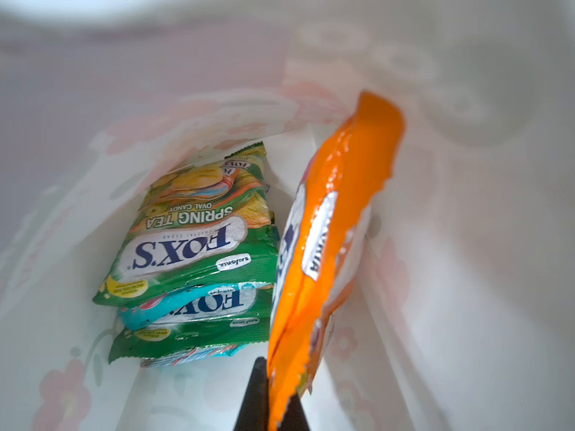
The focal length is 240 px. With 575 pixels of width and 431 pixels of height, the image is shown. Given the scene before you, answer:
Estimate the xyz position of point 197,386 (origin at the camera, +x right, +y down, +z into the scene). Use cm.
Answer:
(-8.0, 14.1, 19.9)

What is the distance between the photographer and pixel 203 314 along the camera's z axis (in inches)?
7.53

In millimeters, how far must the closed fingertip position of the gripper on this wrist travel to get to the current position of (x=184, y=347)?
124

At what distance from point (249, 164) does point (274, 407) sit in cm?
20.3

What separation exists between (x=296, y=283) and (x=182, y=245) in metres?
0.139

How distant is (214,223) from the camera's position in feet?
0.651

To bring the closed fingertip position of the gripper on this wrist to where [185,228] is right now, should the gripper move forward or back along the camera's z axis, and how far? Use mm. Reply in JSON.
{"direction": "forward", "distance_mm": 105}

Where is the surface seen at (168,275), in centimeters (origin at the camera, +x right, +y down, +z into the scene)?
(-9.2, 4.3, 17.7)

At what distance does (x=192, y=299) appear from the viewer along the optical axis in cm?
18.4

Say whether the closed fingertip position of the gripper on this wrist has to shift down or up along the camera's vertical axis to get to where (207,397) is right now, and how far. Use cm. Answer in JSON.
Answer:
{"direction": "down", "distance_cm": 8.9}

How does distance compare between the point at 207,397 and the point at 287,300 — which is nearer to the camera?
the point at 287,300

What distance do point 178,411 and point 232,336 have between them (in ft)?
0.261

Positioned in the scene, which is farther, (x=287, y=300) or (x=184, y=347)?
(x=184, y=347)

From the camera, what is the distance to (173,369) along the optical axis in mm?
208

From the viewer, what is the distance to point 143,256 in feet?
0.602

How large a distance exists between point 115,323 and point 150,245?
75 millimetres

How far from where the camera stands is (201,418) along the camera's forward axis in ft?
0.606

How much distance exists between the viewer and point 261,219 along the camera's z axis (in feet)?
0.669

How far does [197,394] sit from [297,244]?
19.3 centimetres

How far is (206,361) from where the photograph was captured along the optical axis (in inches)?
8.30

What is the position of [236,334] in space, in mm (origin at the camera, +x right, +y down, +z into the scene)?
(-42, 91, 189)

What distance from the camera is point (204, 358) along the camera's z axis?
211 mm

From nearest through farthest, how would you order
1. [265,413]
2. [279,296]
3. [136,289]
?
[265,413]
[279,296]
[136,289]

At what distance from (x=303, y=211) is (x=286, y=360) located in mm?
46

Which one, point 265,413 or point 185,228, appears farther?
point 185,228

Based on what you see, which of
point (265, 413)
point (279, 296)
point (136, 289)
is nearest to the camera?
point (265, 413)

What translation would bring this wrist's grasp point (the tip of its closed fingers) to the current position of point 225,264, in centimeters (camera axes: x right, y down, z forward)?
(-4.1, -2.0, 9.4)
